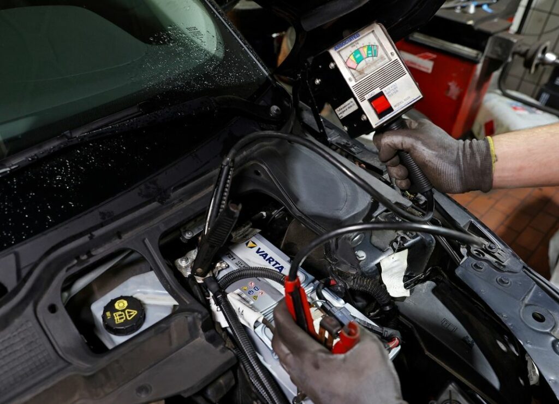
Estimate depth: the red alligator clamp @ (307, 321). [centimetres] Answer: around 78.4cm
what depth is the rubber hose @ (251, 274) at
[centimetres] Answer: around 91.2cm
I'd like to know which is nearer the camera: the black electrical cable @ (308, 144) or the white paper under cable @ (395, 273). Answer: the black electrical cable
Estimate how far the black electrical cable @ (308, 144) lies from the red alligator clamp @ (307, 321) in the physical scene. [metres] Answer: around 0.235m
